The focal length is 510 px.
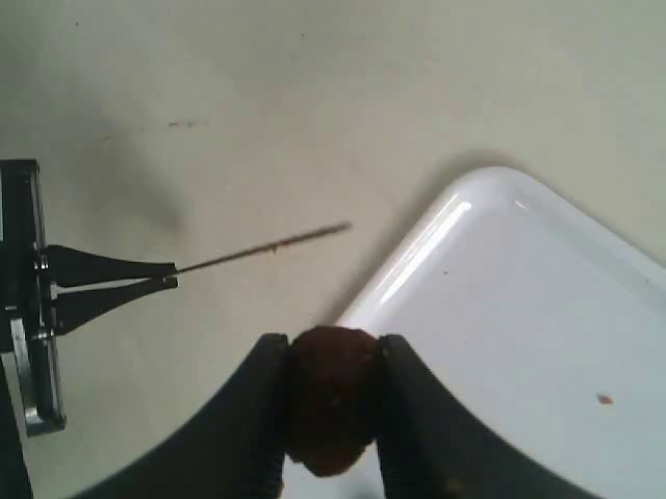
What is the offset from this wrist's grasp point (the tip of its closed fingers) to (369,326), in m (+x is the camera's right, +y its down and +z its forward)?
(0.022, 0.022, 0.162)

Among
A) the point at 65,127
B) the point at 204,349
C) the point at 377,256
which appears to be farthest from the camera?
the point at 65,127

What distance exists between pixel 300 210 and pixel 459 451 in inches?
10.60

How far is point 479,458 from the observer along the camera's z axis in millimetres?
70

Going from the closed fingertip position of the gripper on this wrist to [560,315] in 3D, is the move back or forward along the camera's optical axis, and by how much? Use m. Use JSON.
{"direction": "forward", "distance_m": 0.106}

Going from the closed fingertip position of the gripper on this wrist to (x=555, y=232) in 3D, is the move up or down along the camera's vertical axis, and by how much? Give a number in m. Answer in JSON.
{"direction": "up", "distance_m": 0.030}

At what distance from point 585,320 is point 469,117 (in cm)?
11.7

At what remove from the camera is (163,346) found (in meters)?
0.395

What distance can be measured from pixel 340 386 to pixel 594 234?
0.166 metres

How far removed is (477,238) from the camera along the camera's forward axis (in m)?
0.256

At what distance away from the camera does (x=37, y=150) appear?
2.043 ft

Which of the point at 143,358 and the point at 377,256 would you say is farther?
the point at 143,358

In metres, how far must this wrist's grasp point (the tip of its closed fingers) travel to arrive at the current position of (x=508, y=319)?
0.145

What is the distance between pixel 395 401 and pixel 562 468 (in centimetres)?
16.2

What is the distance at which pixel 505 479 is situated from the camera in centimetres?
6.5

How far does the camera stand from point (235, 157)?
1.273 feet

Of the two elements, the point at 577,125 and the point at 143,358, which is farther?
the point at 143,358

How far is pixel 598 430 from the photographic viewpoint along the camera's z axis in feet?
0.684

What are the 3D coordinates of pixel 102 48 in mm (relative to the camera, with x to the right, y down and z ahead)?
(-252, -199, 570)

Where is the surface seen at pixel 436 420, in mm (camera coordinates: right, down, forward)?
(16, 30, 81)

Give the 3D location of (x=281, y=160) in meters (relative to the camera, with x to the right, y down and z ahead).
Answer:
(-0.035, -0.047, 0.356)

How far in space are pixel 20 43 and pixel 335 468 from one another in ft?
2.775

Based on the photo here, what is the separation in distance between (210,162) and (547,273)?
26.9 cm

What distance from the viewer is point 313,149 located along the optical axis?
0.339m

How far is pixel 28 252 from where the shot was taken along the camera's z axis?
263 millimetres

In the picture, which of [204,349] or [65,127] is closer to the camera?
[204,349]

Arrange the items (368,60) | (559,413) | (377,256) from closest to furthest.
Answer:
(559,413) < (377,256) < (368,60)
